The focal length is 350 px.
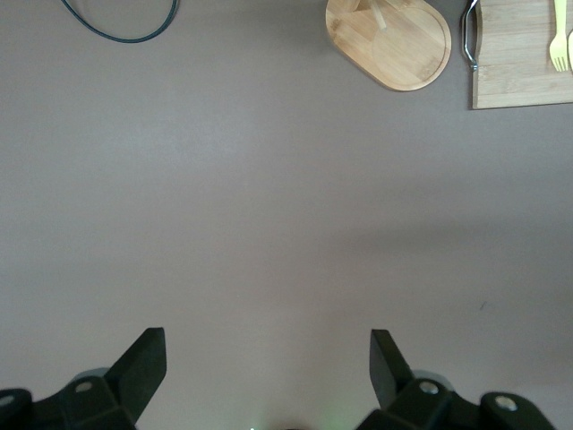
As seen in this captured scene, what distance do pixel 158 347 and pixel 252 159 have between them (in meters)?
0.49

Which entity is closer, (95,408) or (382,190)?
(95,408)

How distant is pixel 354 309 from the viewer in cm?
65.4

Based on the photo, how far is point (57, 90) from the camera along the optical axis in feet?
1.97

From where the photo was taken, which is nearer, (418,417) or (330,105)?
(418,417)

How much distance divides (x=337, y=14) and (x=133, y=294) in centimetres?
61.4

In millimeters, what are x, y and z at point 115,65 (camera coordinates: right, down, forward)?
(-297, -262, 590)

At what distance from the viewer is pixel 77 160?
0.62 meters

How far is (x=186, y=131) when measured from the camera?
60.6cm

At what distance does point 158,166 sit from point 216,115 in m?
0.14

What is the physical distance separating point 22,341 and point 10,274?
0.14 meters

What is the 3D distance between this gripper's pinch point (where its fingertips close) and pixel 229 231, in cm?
48.2

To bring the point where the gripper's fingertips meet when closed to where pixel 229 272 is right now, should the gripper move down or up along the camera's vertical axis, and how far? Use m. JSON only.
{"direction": "down", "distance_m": 0.038}

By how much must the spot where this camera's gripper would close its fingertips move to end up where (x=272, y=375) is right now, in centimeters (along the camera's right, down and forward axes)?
(-2.3, 24.8, 51.9)

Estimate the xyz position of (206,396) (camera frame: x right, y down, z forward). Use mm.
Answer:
(-167, 358, 696)

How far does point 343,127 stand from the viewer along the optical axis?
598mm

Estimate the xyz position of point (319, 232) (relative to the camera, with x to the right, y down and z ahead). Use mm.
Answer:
(54, 25, 630)

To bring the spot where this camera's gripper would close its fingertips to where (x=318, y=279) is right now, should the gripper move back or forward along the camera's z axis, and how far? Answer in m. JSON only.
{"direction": "forward", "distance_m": 0.482}

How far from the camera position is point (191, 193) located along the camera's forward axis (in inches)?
24.58

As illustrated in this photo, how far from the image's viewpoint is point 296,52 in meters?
0.58

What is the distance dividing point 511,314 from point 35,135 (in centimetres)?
93.3

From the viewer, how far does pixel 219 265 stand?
64.6cm

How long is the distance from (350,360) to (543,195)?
461mm

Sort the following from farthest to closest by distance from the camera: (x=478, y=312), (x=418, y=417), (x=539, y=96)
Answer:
1. (x=478, y=312)
2. (x=539, y=96)
3. (x=418, y=417)

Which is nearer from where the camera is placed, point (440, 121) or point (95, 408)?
point (95, 408)

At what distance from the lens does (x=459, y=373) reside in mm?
671

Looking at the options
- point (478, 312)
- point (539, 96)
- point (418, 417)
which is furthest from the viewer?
point (478, 312)
